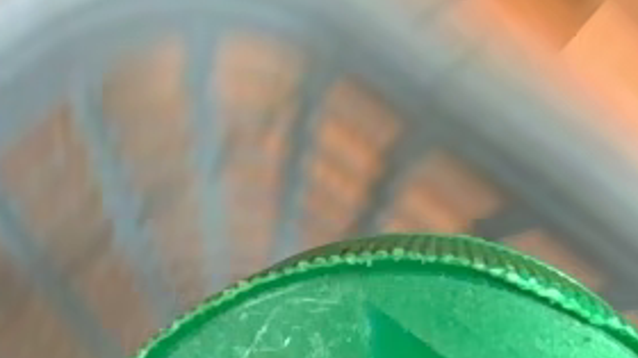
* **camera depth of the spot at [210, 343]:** 0.070 m
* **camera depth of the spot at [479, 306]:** 0.065 m
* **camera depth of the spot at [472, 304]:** 0.065 m
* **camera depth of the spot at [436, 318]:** 0.066 m
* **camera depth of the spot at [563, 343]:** 0.063 m
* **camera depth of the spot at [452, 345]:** 0.065 m
